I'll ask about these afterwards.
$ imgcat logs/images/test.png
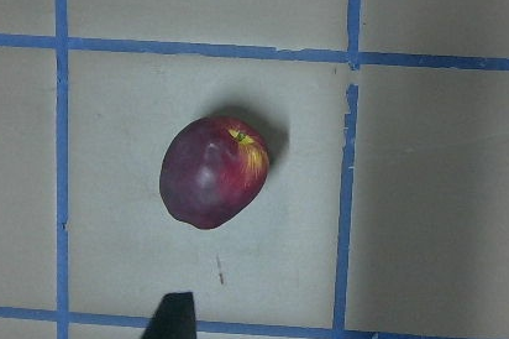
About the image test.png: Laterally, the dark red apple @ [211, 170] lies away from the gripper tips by 94 millimeters left.
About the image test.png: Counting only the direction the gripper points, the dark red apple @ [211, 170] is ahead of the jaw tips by 250 millimeters.
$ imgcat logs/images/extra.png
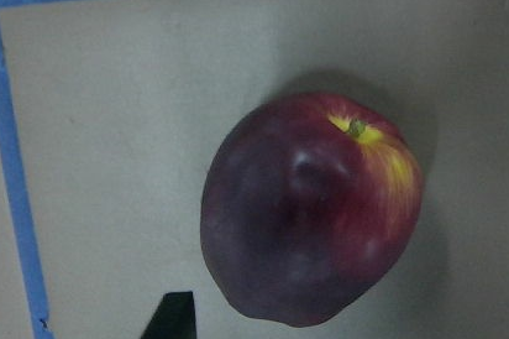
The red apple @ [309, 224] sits 37 millimeters from the gripper's fingertips.
